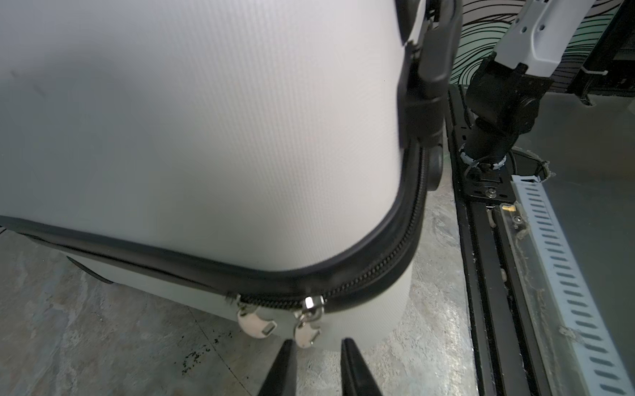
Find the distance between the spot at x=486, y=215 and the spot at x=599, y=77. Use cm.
46.6 centimeters.
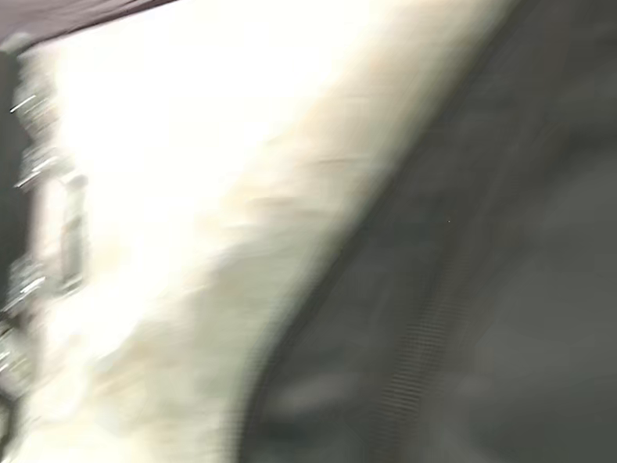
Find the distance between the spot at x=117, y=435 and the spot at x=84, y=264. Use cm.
10.8 centimeters.
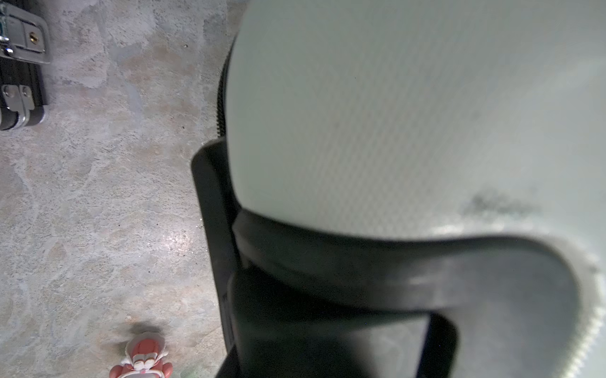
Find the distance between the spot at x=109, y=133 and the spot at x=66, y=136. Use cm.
3.1 centimeters.
